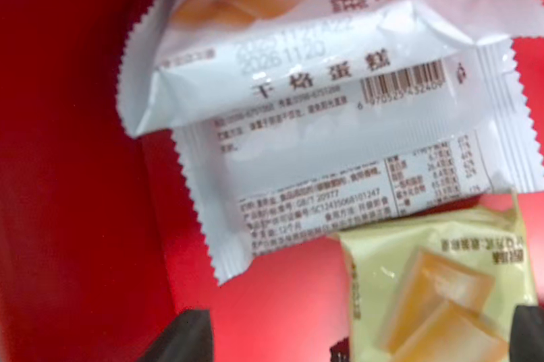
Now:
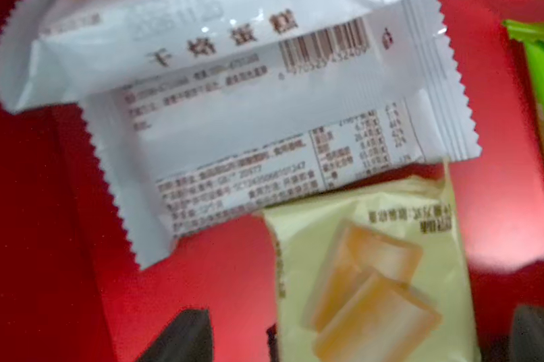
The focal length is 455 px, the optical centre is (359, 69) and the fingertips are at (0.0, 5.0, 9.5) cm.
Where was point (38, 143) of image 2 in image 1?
[130, 160]
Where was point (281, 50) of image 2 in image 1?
[362, 82]
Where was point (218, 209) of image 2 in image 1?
[296, 230]
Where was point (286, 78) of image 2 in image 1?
[364, 108]
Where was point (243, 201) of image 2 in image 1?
[320, 224]
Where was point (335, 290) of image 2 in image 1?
[408, 314]
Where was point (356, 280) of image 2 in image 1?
[428, 305]
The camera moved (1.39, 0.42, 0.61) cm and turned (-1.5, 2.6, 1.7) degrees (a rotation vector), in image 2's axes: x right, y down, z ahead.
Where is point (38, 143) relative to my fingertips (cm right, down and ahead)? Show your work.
Same point in image 1: (130, 160)
Lens distortion: small
Corrected for the turn = (130, 160) rotated by (1.5, -2.6, -1.7) degrees = (107, 157)
Shift in x = 107 − 38 = 69 px
Pixels from centre = 107 − 359 = -252 px
Depth = (focal length × move right − pixels from centre × move ahead) / shift = (455 × 1.39 − (-252) × 0.61) / 69 = (632.45 − (-153.72)) / 69 = 786.17 / 69 = 11.4 cm
Right of the camera ≈ -8.1 cm
Down from the camera ≈ 1.7 cm
Offset = (right, down, depth) − fingertips = (-8.1, 1.7, 11.4) − (0.0, 5.0, 9.5) = (-8.1, -3.3, 1.9) cm
Is that point where the fingertips would close? no
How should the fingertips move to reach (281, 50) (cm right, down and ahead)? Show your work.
Same point in image 1: (362, 82)
Lens distortion: small
Corrected for the turn = (362, 82) rotated by (1.5, -2.6, -1.7) degrees = (342, 70)
Shift in x = 342 − 281 = 61 px
Pixels from centre = 342 − 359 = -17 px
Depth = (focal length × move right − pixels from centre × move ahead) / shift = (455 × 1.39 − (-17) × 0.61) / 61 = (632.45 − (-10.37)) / 61 = 642.82 / 61 = 10.5 cm
Right of the camera = (x − centre x) × depth / focal length = (281 − 359) × 10.5 / 455 = -1.8 cm
Down from the camera = (y − centre y) × depth / focal length = (50 − 69) × 10.5 / 455 = -0.4 cm
Offset = (right, down, depth) − fingertips = (-1.8, -0.4, 10.5) − (0.0, 5.0, 9.5) = (-1.8, -5.4, 1.0) cm
Is that point where the fingertips would close? no
